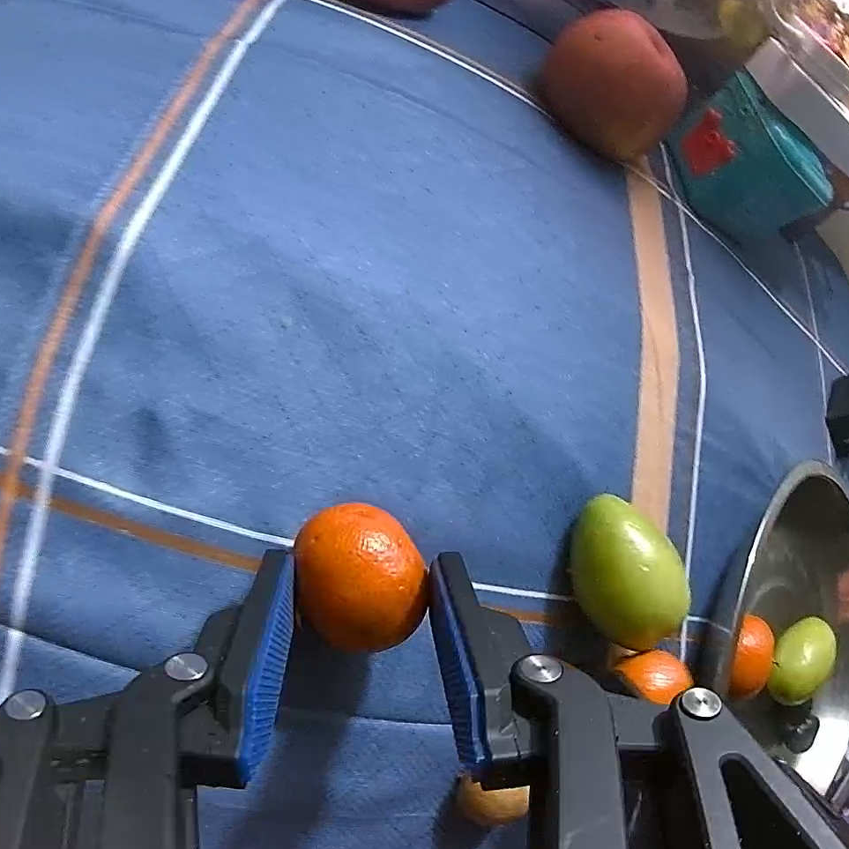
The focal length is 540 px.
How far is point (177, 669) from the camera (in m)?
0.075
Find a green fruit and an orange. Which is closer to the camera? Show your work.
Green fruit: at (628, 571), depth: about 14.5 cm
Orange: at (363, 595), depth: about 11.0 cm
Compare the depths: 11.0 < 14.5
Closer: orange
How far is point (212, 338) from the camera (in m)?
0.145
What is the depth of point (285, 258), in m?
0.157
